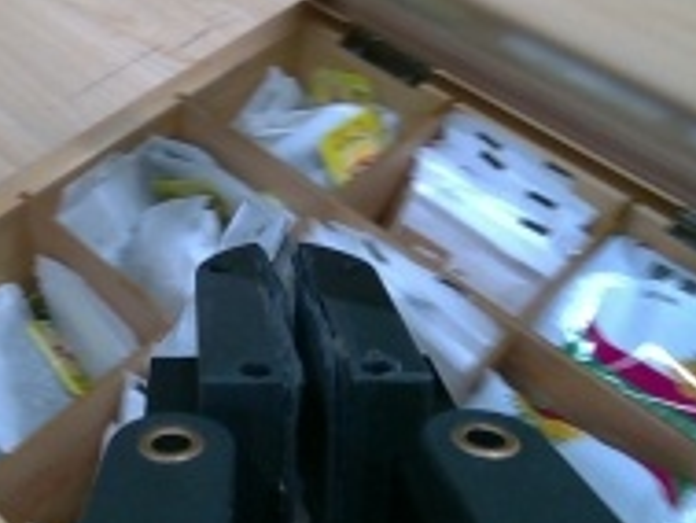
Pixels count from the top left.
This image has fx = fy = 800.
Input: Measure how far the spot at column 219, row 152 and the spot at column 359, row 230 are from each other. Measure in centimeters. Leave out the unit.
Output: 5.9
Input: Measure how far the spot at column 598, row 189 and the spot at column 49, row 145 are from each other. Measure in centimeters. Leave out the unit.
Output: 23.4
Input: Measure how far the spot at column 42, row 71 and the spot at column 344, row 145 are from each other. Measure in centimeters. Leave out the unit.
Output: 18.6
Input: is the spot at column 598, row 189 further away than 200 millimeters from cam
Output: yes
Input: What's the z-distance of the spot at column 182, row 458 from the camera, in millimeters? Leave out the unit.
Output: 67
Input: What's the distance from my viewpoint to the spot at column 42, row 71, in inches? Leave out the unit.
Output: 15.2
